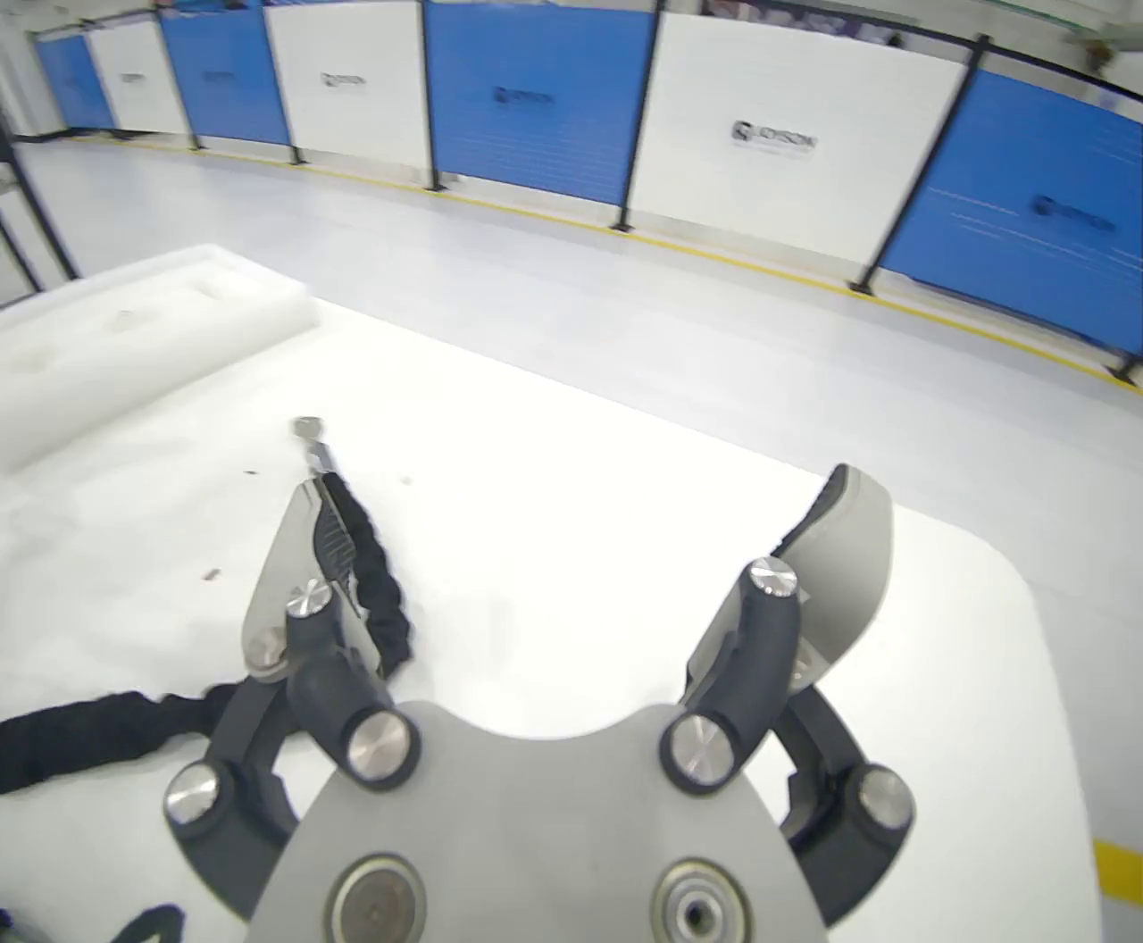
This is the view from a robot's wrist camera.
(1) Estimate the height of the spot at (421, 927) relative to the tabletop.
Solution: approximately 18.7 centimetres
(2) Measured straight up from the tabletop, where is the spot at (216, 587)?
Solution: approximately 0.0 centimetres
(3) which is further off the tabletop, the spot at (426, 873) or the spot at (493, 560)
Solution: the spot at (426, 873)
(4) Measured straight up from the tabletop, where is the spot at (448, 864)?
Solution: approximately 18.6 centimetres
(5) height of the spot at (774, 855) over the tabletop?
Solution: approximately 18.7 centimetres
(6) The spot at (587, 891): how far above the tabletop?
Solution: approximately 18.8 centimetres
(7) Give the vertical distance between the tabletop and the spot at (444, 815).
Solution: approximately 18.4 centimetres
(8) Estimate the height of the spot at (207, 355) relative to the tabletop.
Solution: approximately 1.8 centimetres
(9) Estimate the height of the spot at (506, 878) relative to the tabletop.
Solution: approximately 18.7 centimetres
